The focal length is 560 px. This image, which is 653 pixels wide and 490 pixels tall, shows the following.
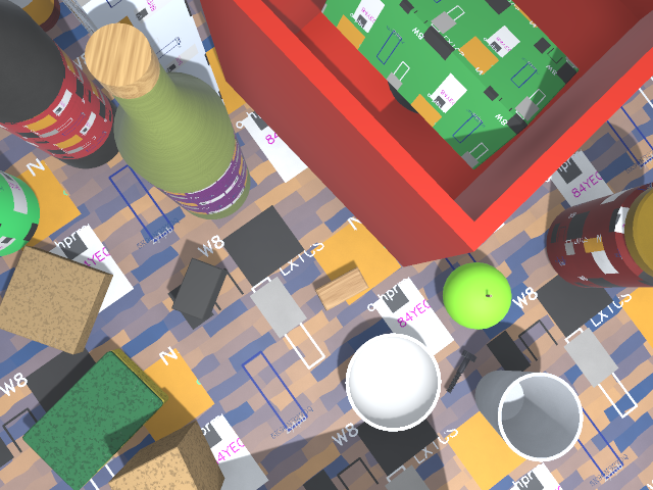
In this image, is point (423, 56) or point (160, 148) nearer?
point (160, 148)

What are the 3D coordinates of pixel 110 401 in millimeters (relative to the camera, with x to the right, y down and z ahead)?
(-195, 141, 504)

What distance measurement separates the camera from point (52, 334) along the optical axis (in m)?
0.51

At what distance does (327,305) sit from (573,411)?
23.4cm

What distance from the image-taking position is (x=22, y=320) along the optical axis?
510 millimetres

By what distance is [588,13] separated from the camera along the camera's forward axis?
59.2 cm

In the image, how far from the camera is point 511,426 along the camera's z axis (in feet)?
1.75

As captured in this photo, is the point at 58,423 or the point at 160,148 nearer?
the point at 160,148

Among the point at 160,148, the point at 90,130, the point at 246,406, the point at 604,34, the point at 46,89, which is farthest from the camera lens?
the point at 604,34

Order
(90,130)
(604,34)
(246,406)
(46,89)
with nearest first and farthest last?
1. (46,89)
2. (90,130)
3. (246,406)
4. (604,34)

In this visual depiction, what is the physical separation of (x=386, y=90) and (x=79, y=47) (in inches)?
12.27

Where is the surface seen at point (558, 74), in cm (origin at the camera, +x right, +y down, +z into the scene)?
(17.7, -13.0, 42.7)

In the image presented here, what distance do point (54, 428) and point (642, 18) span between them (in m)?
0.70

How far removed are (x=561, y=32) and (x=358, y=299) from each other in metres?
0.35

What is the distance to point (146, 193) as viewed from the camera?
0.55m

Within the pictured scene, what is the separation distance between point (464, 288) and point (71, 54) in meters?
0.45

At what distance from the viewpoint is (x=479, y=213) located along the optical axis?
0.35 m

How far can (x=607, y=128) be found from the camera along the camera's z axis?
58.6cm

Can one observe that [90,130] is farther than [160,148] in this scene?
Yes

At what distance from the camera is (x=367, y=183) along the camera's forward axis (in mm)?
422

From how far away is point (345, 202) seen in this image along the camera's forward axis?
54.8 centimetres

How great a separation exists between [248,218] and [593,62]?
0.40 m

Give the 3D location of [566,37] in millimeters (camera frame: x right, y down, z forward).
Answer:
(253, -219, 588)
